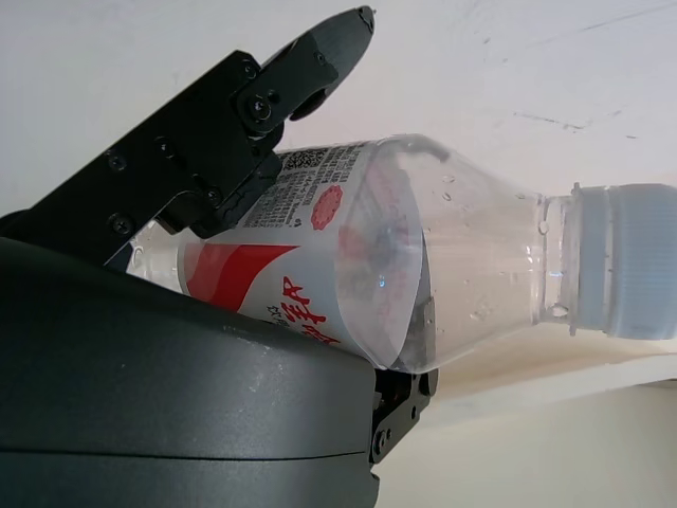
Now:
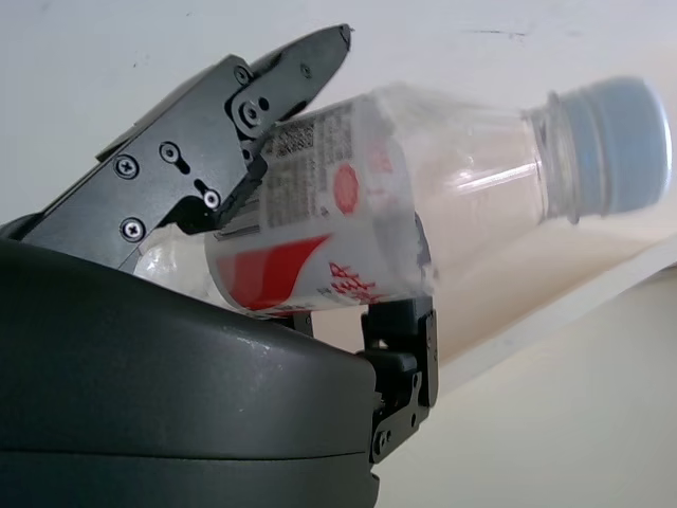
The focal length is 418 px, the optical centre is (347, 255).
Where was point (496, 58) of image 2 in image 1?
[544, 144]
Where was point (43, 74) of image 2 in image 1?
[88, 68]
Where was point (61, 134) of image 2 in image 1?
[91, 124]
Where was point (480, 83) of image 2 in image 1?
[521, 163]
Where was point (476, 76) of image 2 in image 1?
[518, 156]
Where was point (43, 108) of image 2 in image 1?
[80, 98]
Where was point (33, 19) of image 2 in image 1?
[91, 19]
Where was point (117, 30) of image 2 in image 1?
[170, 43]
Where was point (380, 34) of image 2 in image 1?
[431, 99]
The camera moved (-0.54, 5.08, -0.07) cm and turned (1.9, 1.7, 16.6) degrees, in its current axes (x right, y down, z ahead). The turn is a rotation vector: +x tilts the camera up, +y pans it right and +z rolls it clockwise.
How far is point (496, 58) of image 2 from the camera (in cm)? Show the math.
In image 1: (544, 144)
Lens distortion: small
Without the rotation = (544, 144) rotated by (-1.9, -1.7, -16.6) degrees = (490, 111)
Parallax in y = 111 − 58 = 53 px
Pixels from centre = 111 − 255 = -144 px
Depth = (focal length × move down − pixels from centre × move ahead) ÷ parallax = (418 × 5.08 − (-144) × (-0.07)) ÷ 53 = (2123.44 − 10.08) ÷ 53 = 2113.36 ÷ 53 = 39.9 cm
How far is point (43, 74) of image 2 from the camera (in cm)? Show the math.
In image 1: (88, 68)
Lens distortion: small
Without the rotation = (88, 68) rotated by (-1.9, -1.7, -16.6) degrees = (32, 164)
Parallax in y = 164 − 74 = 90 px
Pixels from centre = 164 − 255 = -91 px
Depth = (focal length × move down − pixels from centre × move ahead) ÷ parallax = (418 × 5.08 − (-91) × (-0.07)) ÷ 90 = (2123.44 − 6.37) ÷ 90 = 2117.07 ÷ 90 = 23.5 cm
